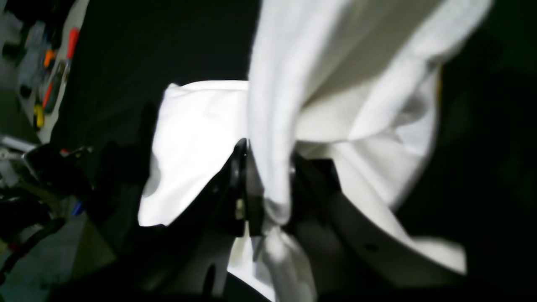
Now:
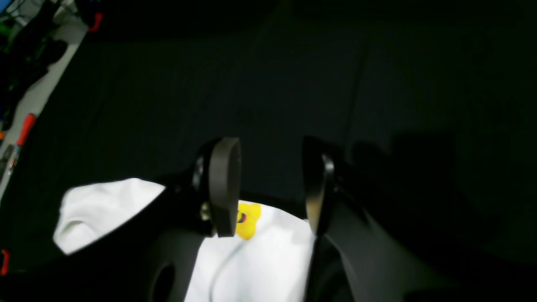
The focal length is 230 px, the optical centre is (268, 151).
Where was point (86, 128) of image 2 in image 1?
[116, 32]
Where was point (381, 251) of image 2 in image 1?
on the gripper
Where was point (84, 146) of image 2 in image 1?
[116, 49]
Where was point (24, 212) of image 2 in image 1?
[80, 115]
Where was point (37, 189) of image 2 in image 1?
[87, 94]
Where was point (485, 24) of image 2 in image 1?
out of view
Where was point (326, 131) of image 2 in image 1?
out of view
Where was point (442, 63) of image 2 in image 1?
out of view
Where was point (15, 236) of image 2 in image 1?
[77, 134]
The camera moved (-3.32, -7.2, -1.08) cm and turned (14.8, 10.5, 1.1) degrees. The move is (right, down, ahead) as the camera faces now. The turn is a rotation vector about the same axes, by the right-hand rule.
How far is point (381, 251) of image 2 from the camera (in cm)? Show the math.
Match in image 1: it moves with the camera, so can't triangulate
Depth by eye ~ 5.7 cm
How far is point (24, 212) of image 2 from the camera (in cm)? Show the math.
Match in image 1: (80, 115)
Lens distortion: too large to triangulate
Depth by eye ~ 45.4 cm
